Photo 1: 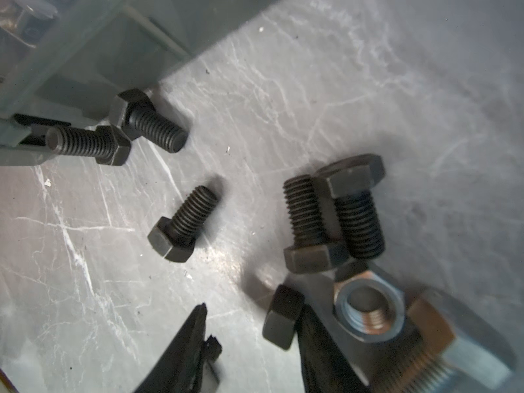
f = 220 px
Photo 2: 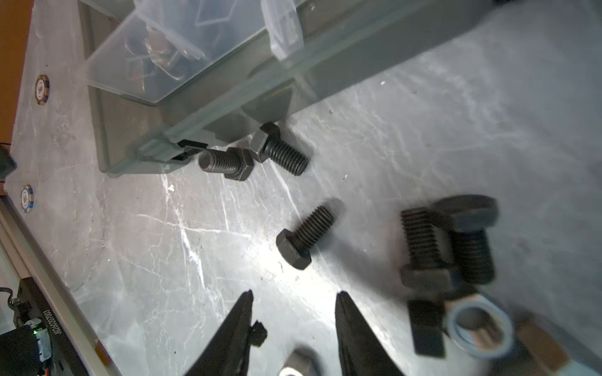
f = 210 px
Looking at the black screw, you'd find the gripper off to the left in this shot.
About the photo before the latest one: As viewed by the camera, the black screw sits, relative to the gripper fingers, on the left.
